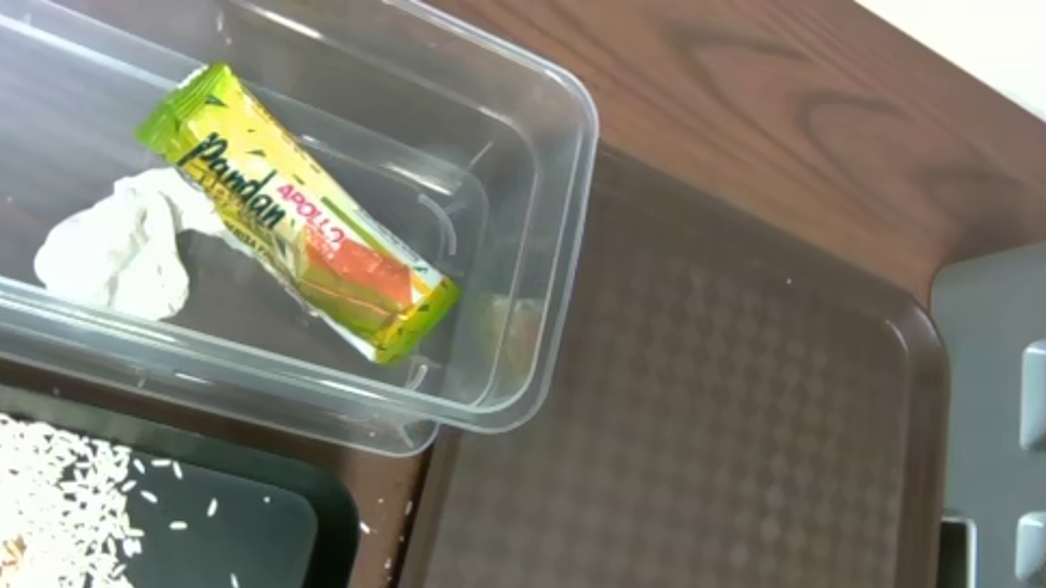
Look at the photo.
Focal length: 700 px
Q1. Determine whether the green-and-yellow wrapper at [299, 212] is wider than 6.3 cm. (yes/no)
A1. no

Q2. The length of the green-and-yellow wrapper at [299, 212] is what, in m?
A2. Somewhere around 0.135 m.

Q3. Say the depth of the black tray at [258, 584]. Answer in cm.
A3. 28.2 cm or so.

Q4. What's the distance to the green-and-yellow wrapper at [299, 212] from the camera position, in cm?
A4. Close to 28.8 cm.

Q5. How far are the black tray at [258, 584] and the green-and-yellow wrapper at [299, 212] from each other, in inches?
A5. They're about 6.0 in apart.

